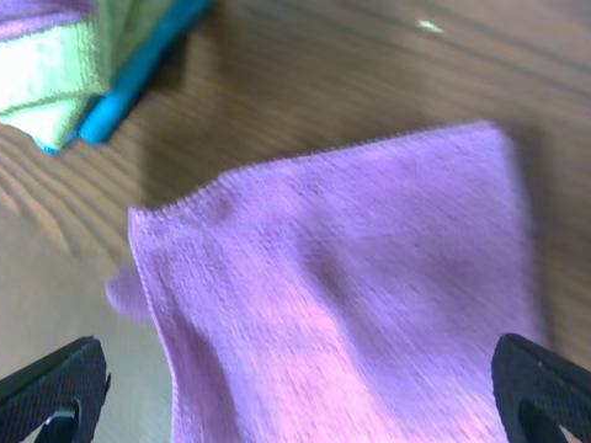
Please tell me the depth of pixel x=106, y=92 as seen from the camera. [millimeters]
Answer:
254 mm
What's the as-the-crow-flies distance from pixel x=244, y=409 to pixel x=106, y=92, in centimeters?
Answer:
20.8 cm
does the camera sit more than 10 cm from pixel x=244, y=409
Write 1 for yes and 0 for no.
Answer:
1
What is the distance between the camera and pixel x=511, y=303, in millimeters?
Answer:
142 mm
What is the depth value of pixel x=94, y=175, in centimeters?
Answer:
26.9 cm
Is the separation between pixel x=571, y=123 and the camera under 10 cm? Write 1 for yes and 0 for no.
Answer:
0
